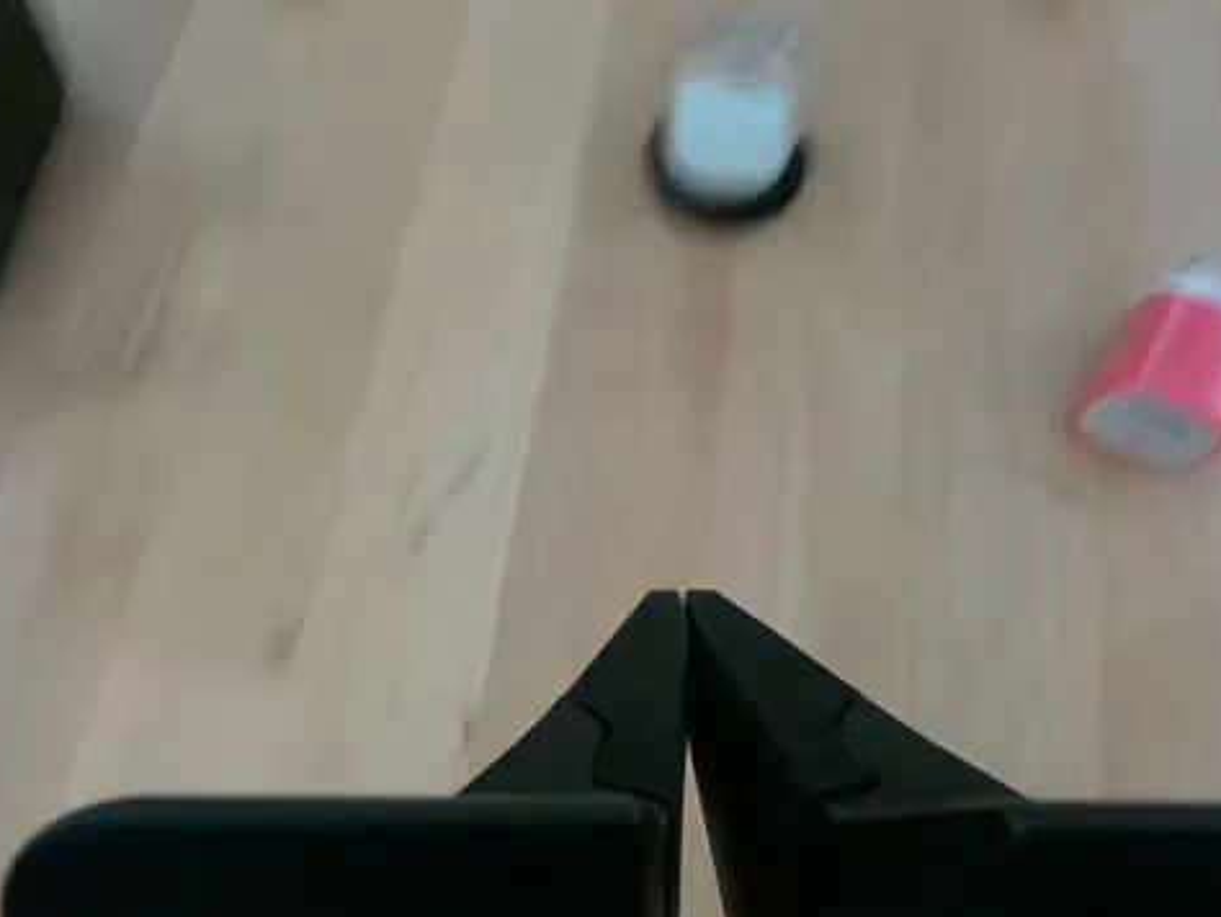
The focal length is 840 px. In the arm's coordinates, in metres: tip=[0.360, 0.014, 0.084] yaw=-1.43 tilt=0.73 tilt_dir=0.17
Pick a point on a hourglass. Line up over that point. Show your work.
Hourglass: pixel (730, 130)
Going straight down, the gripper lands at: (656, 700)
Offset right in the image ≈ 0.021 m
Offset up in the image ≈ 0.137 m
Image right, in the arm's axes = (cos(yaw), sin(yaw)) = (cos(-1.43), sin(-1.43)) = (0.140, -0.990)
Image up, in the arm's axes = (-sin(yaw), cos(yaw)) = (0.990, 0.140)
Move = offset right * image right + offset up * image up = 0.021 * (0.140, -0.990) + 0.137 * (0.990, 0.140) = (0.139, -0.002) m
Goal = tip + move = (0.360, 0.014) + (0.139, -0.002) = (0.499, 0.012) m
Distance to move = sqrt(0.139^2 + (-0.002)^2) = 0.139 m
Lined up before the move (within 0.02 m)? 0.139 >= 0.02, so no
